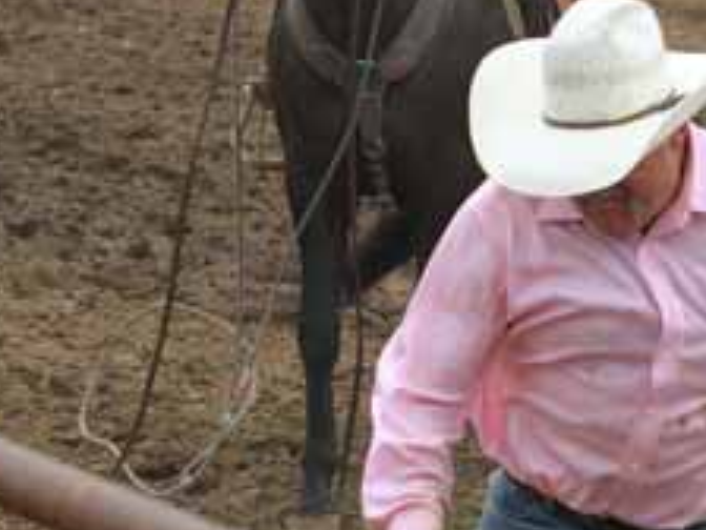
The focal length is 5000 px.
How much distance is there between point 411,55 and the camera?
12.6 meters

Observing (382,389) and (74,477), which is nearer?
(74,477)

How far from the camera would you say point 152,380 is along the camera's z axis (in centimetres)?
1318

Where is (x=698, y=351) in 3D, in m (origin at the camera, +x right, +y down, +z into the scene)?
(0.52, 0.13, 7.47)

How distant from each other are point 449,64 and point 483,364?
5183 mm

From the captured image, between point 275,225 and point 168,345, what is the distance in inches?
89.8

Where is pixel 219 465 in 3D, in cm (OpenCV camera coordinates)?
(-36, 54, 1354)

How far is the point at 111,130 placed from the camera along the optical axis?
19.3 m

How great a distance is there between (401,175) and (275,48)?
0.52m

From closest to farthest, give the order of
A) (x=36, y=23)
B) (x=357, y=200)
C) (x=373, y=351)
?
(x=357, y=200) < (x=373, y=351) < (x=36, y=23)

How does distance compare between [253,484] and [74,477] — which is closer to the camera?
[74,477]

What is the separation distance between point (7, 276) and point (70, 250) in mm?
506

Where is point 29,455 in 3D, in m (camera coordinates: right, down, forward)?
(-0.28, 0.16, 4.26)

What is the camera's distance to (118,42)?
2196 centimetres

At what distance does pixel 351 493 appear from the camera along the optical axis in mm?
13313

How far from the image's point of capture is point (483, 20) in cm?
1299

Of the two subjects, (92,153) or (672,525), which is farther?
(92,153)

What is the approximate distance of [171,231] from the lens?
17.1 meters

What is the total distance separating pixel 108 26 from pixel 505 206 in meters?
15.0

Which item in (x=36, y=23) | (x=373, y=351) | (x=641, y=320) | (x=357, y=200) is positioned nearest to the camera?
(x=641, y=320)

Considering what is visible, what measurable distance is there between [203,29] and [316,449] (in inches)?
374

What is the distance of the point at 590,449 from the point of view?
7.66 metres

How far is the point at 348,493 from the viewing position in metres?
13.3
